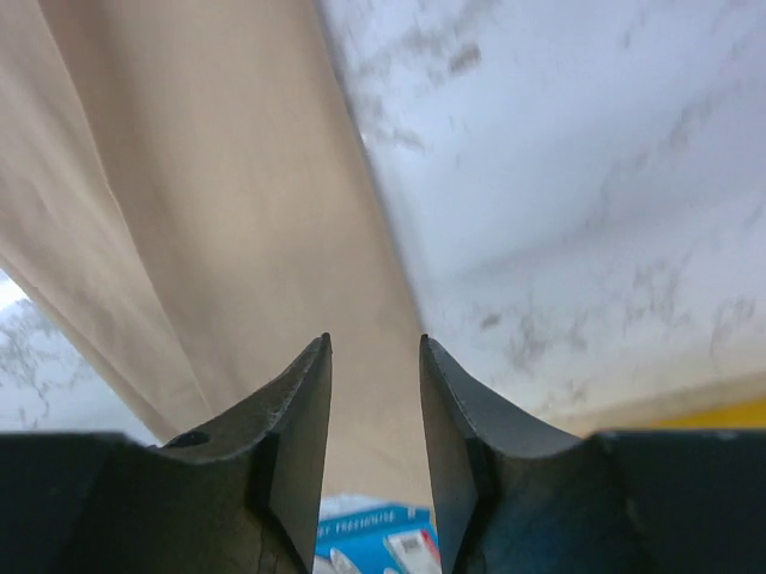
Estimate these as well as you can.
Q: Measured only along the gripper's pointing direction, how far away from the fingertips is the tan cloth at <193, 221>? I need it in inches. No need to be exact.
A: 4
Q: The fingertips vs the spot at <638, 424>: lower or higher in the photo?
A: higher
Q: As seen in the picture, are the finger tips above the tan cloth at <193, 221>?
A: no
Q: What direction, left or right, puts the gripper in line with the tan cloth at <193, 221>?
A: left
